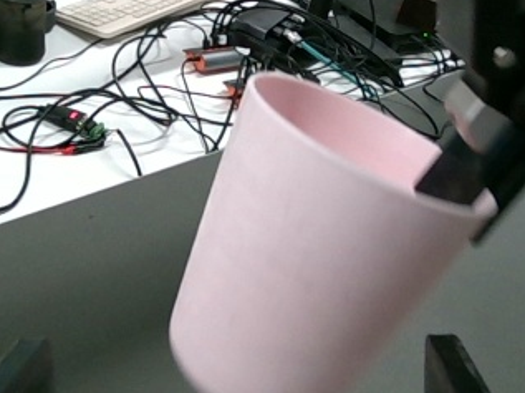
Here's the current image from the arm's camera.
What's the cup at x=318, y=247's width? Round it. Reply in plain English. The real width of the cup at x=318, y=247 is roughly 3 inches.
The cup at x=318, y=247 — real length? Round it. Reply in plain English. Judging from the image, the cup at x=318, y=247 is about 5 inches long.
The cup at x=318, y=247 is how far from the camera? Round it. Reply in plain English. The cup at x=318, y=247 is at a depth of 8 inches.
